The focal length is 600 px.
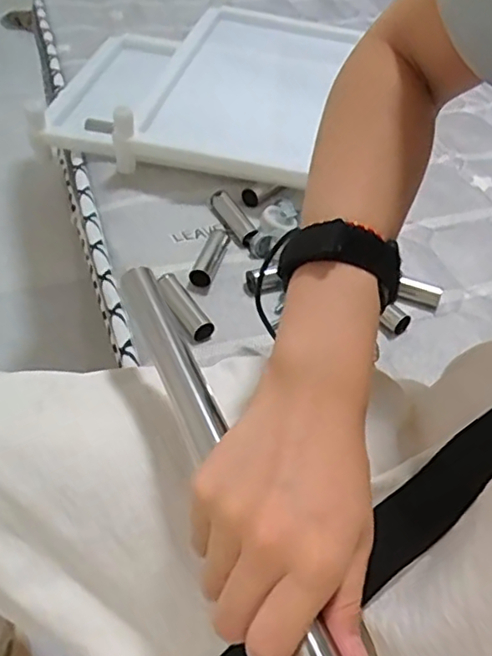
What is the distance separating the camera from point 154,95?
2.515 feet

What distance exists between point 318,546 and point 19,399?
0.692 ft

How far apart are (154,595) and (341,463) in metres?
0.15

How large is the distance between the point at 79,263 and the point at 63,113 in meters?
0.46

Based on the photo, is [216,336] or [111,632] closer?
[111,632]

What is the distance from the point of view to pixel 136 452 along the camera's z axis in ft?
1.16

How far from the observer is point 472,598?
10.36 inches

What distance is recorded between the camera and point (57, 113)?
76.3 centimetres

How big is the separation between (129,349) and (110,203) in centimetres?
21.8

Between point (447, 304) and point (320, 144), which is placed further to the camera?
point (447, 304)

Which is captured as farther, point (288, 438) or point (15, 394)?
point (15, 394)

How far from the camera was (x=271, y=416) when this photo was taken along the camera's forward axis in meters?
0.27

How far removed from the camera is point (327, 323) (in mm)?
284

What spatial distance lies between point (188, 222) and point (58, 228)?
608 millimetres

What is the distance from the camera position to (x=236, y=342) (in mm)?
551

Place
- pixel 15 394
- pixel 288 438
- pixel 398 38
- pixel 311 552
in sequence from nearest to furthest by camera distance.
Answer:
pixel 311 552 → pixel 288 438 → pixel 398 38 → pixel 15 394

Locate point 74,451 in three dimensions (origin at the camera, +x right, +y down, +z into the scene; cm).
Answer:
(-9.9, 7.1, 35.1)

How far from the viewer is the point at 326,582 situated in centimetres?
23.6

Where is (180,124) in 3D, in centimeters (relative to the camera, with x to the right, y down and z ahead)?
(-8.8, -27.3, 80.2)

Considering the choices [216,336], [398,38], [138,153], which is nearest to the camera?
[398,38]

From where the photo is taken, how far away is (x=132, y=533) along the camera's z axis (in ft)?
1.12

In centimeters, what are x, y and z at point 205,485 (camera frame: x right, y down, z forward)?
(-1.7, 6.7, 26.1)

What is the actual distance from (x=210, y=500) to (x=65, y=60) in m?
0.83
